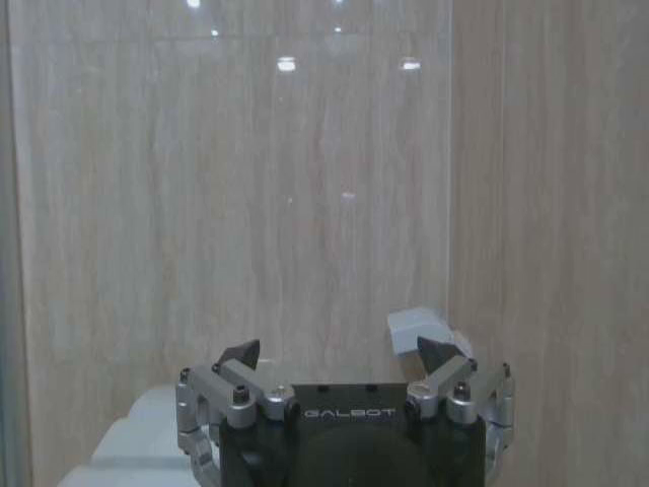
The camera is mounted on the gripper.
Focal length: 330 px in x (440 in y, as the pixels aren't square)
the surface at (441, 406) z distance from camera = 13.5 centimeters
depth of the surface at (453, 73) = 69.4 centimeters
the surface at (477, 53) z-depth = 58.0 centimeters
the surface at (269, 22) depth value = 72.7 centimeters
